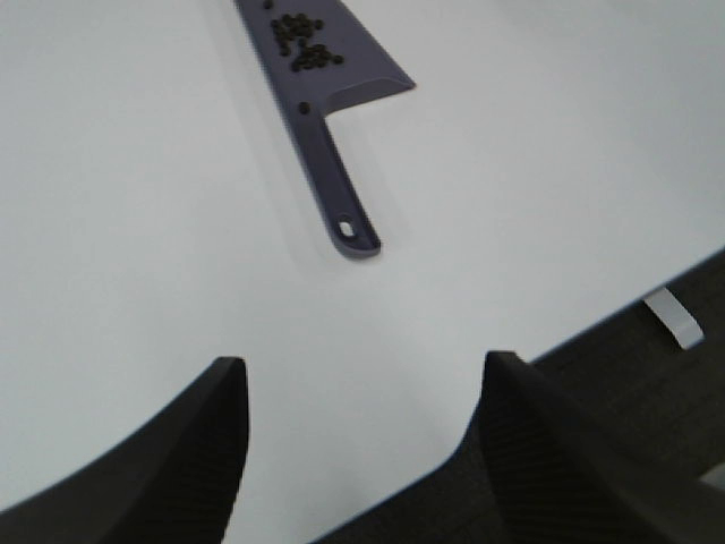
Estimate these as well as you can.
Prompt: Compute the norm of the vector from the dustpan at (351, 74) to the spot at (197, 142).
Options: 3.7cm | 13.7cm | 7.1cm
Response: 13.7cm

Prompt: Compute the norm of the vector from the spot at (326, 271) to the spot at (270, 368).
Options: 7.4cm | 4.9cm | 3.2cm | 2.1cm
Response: 7.4cm

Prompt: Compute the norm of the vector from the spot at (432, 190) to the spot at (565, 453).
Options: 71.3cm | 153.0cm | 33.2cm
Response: 33.2cm

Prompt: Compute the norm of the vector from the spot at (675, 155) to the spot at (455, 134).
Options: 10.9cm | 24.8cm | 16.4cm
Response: 16.4cm

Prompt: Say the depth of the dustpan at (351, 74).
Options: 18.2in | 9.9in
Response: 18.2in

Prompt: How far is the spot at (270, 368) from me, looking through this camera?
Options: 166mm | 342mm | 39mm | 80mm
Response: 342mm

